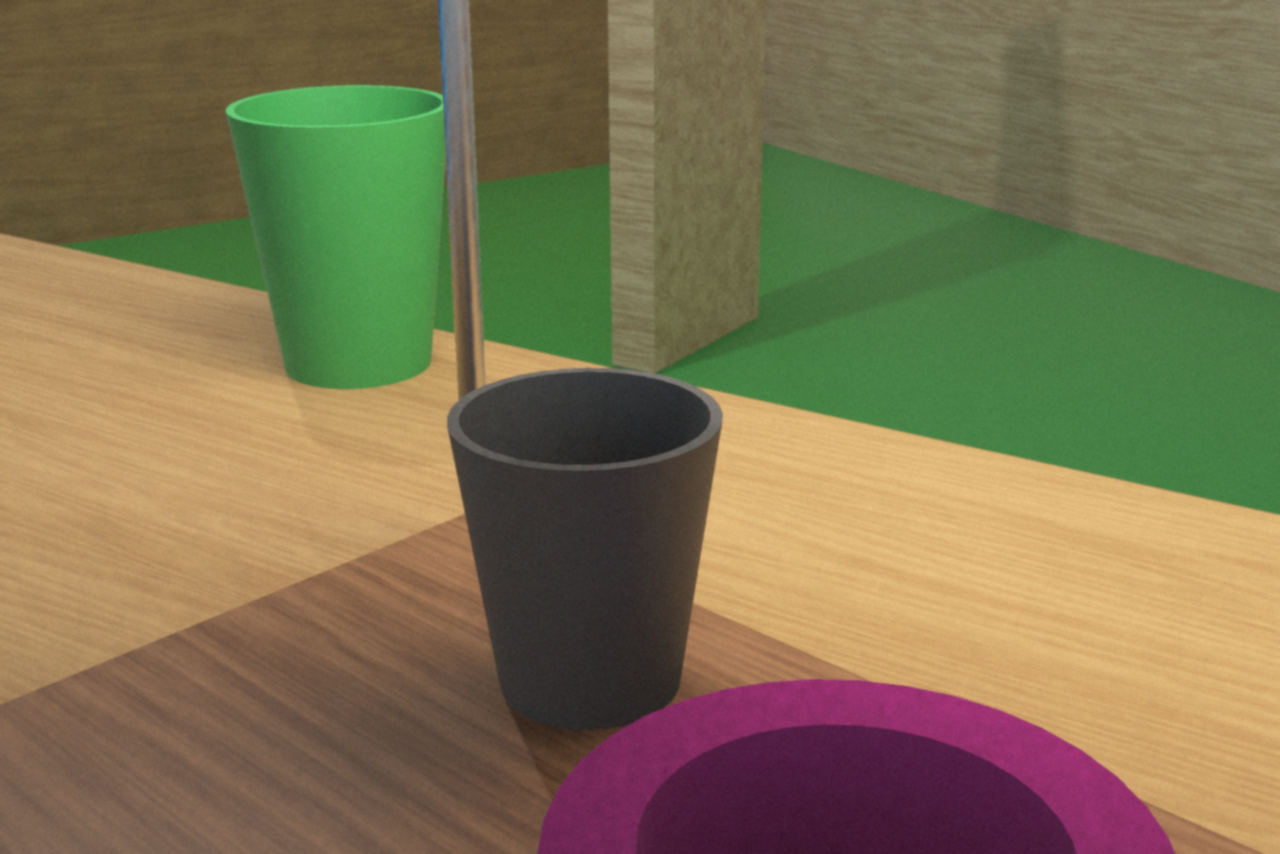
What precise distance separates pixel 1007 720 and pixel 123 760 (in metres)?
0.211

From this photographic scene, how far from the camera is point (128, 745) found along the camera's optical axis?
38.9 centimetres

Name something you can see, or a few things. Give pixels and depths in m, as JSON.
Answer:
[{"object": "cup", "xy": [346, 226], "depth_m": 0.622}]

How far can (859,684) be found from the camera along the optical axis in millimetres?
323

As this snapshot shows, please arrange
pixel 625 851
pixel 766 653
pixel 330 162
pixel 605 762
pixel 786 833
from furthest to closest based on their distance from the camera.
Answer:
pixel 330 162 → pixel 766 653 → pixel 786 833 → pixel 605 762 → pixel 625 851

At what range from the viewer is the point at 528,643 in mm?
386

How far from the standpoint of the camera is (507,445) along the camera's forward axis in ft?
1.351

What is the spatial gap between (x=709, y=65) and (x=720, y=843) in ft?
7.598

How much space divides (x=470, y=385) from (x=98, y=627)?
133 millimetres

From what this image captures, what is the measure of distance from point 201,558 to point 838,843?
27.0 cm

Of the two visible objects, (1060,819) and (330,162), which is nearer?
(1060,819)

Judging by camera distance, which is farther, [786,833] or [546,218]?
[546,218]

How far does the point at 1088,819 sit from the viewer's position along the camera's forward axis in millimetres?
281

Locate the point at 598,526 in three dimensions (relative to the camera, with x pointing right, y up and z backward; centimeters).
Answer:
(-1.0, -2.3, -36.5)

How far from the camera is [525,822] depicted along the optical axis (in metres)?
0.360

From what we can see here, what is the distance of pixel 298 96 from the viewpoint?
675mm

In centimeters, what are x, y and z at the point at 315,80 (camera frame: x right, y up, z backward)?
(-72.2, 77.1, -352.4)

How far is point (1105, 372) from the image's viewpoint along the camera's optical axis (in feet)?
8.478
